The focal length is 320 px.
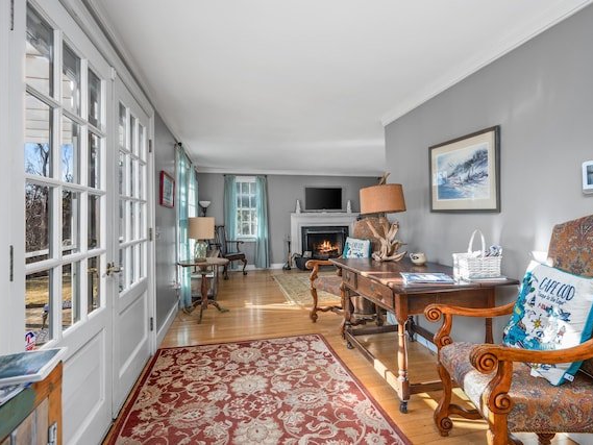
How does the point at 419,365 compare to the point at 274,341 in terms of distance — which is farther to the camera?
the point at 274,341

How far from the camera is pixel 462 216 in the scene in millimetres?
2511

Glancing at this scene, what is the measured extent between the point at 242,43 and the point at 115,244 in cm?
150

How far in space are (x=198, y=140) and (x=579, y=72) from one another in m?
4.25

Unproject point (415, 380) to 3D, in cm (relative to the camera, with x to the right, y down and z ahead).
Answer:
(86, 115, 231)

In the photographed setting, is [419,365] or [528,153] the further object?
[419,365]

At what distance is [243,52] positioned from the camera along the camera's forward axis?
88.8 inches

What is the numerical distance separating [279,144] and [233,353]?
3244 mm

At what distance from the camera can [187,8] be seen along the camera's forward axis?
5.86 feet

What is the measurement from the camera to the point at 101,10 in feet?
5.85

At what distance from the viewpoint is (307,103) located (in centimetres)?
327

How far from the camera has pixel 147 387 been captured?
2.31 metres

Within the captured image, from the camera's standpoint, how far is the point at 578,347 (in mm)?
1154

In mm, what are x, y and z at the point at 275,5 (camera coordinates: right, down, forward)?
(-112, -1176, 1757)

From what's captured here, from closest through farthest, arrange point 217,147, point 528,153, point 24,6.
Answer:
point 24,6, point 528,153, point 217,147

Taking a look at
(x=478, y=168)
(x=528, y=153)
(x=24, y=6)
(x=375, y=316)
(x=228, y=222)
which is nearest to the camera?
(x=24, y=6)

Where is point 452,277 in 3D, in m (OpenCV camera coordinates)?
(1.03, 0.36, 2.08)

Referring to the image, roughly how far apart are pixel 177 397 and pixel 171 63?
7.71ft

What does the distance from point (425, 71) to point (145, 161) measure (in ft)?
7.86

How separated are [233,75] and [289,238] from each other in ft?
17.7

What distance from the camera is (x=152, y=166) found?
292 centimetres

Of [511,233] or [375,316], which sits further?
[375,316]

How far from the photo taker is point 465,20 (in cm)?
186
